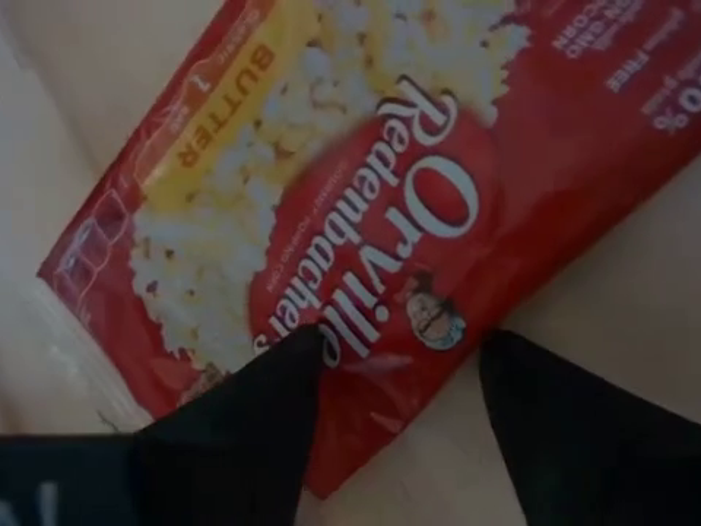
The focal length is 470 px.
Relative to the camera, the spot at pixel (345, 374) sits at a depth of 10 cm.
The camera is separated from the spot at pixel (541, 392) by 8 cm.
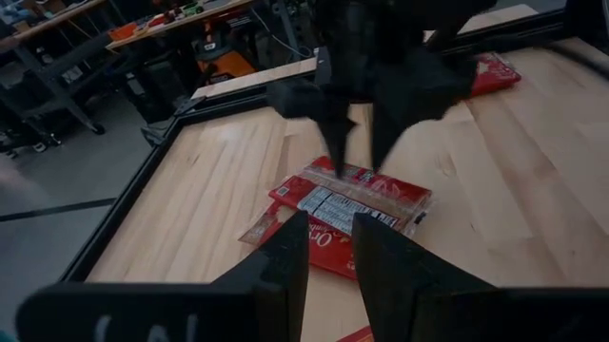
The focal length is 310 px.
Relative to the camera, the spot at pixel (234, 236) sits at a depth of 39 cm.
The camera is separated from the spot at pixel (540, 208) by 30 cm.
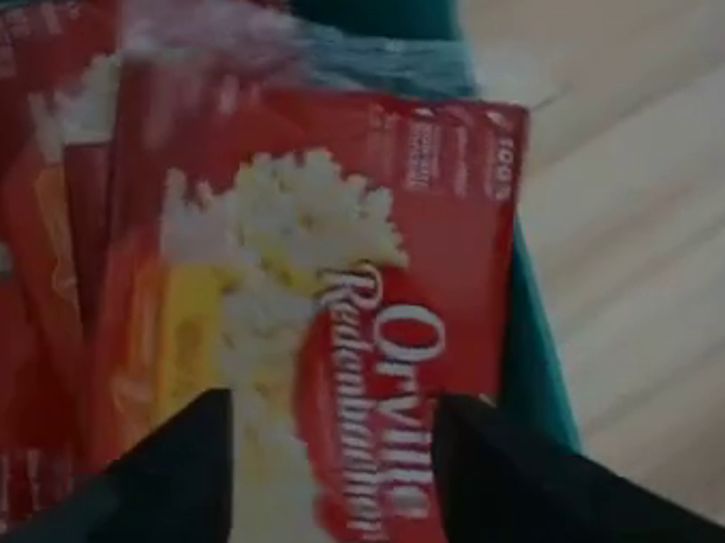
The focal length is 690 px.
Relative to the camera, the spot at pixel (422, 411) sits at a depth of 17 cm.
The camera is separated from the spot at pixel (621, 84) by 29 cm.
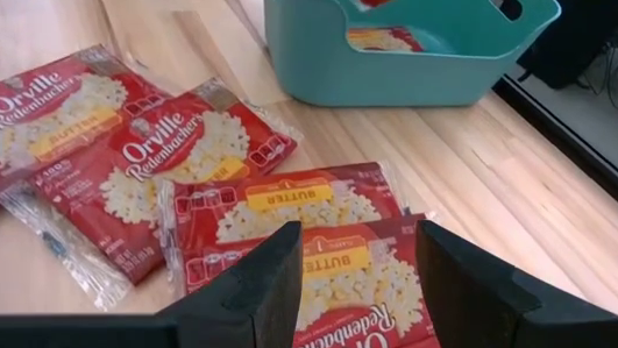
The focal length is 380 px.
Relative to the camera, the spot at pixel (612, 19) sits at a depth of 179 cm.
The camera is separated from the spot at pixel (180, 104) by 31 cm.
